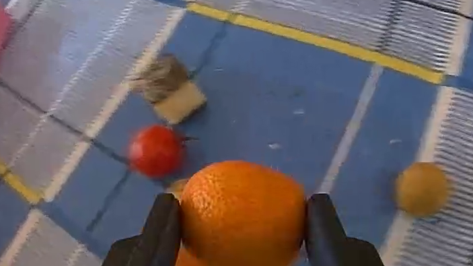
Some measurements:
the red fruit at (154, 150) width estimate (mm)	28
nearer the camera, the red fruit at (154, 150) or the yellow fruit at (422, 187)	yellow fruit
